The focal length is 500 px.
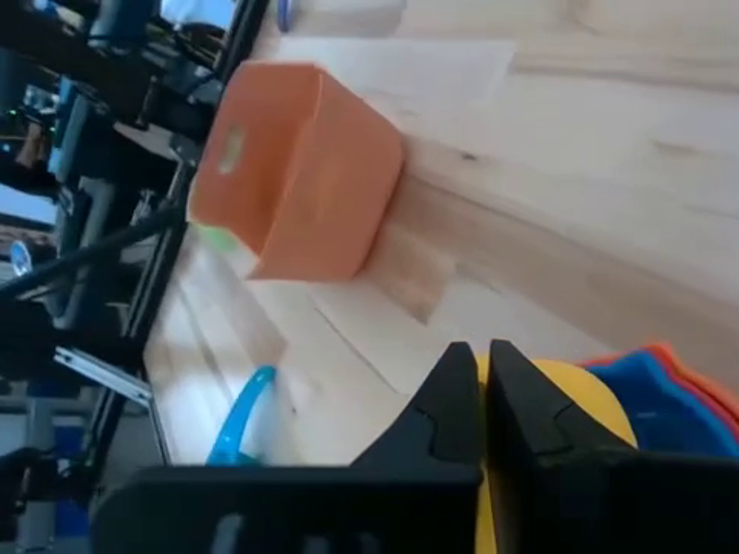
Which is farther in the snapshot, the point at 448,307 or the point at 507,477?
the point at 448,307

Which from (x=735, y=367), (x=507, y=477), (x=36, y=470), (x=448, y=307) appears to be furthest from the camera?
(x=36, y=470)

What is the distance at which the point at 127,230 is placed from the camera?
2.464 feet

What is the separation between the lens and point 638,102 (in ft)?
0.702

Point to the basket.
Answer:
(305,193)

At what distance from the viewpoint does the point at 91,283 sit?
1.087m

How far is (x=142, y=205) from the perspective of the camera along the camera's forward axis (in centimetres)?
116.4

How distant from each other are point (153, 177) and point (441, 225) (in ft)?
3.328

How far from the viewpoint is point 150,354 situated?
30.64 inches

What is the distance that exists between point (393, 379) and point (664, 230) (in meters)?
0.178

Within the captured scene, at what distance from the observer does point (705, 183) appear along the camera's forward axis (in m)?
0.181

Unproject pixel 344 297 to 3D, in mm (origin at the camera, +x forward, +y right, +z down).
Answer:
(376, -18, 16)

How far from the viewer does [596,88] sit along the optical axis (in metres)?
0.235

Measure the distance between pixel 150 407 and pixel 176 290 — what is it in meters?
0.165

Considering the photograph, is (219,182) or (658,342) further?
(219,182)

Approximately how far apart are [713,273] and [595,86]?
0.114 meters

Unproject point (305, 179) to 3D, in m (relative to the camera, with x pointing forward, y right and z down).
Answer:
(0.306, -0.038, -0.059)

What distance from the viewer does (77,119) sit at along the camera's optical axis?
3.534 feet

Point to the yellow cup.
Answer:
(602, 403)
